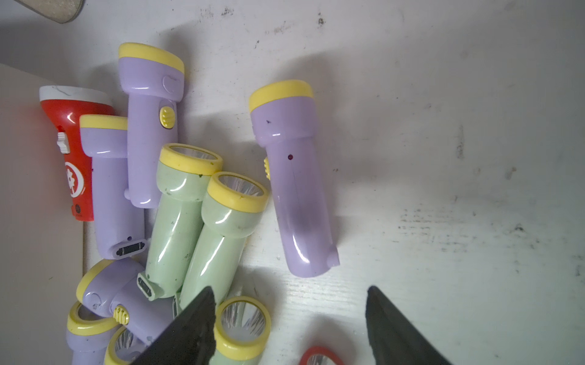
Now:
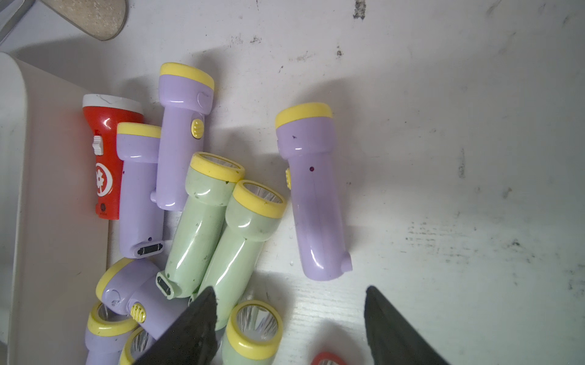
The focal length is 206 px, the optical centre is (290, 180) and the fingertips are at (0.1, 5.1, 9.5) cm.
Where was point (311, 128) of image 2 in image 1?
[288, 110]
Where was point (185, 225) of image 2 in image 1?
[160, 224]
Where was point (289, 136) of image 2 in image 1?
[263, 121]
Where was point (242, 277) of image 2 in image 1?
[225, 275]
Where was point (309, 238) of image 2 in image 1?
[292, 232]
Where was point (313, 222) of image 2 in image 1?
[295, 215]
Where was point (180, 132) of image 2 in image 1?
[148, 122]
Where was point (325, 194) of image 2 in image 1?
[307, 185]
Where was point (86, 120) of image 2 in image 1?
[46, 115]
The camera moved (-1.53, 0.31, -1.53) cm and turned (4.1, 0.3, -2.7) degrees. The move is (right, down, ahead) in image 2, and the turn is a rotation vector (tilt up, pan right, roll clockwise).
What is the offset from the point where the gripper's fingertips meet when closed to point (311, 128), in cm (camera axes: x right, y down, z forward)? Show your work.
Match in image 1: (288, 110)
Lens distortion: small
With the camera's turn undone = (288, 110) rotated by (-4.1, -0.3, 2.7) degrees = (290, 126)
Shift in x = 290 - 311 = -21 px
Pixels from centre = 290 - 290 = 0 px
Depth = (focal length * move right - pixels from centre * move ahead) / shift = (206 * (-1.53) - 0 * (-1.53)) / (-21) = (-315.18 - 0) / (-21) = -315.18 / (-21) = 15.0 cm
Right of the camera ≈ 1.6 cm
Down from the camera ≈ -3.6 cm
From the fingertips = (right, down, depth) - fingertips = (1.6, -3.6, 15.0) - (0.1, 5.1, 9.5) = (1.5, -8.7, 5.5) cm
Between the fingers? no
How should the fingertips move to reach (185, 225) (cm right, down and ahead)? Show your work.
Match in image 1: (160, 224)
Lens distortion: small
With the camera's turn undone = (160, 224) rotated by (-4.1, -0.3, 2.7) degrees = (154, 233)
Shift in x = 154 - 185 = -31 px
Pixels from centre = 154 - 290 = -136 px
Depth = (focal length * move right - pixels from centre * move ahead) / shift = (206 * (-1.53) - (-136) * (-1.53)) / (-31) = (-315.18 - 208.08) / (-31) = -523.26 / (-31) = 16.9 cm
Right of the camera ≈ -8.7 cm
Down from the camera ≈ 3.5 cm
From the fingertips = (right, down, depth) - fingertips = (-8.7, 3.5, 16.9) - (0.1, 5.1, 9.5) = (-8.8, -1.6, 7.4) cm
Between the fingers? no
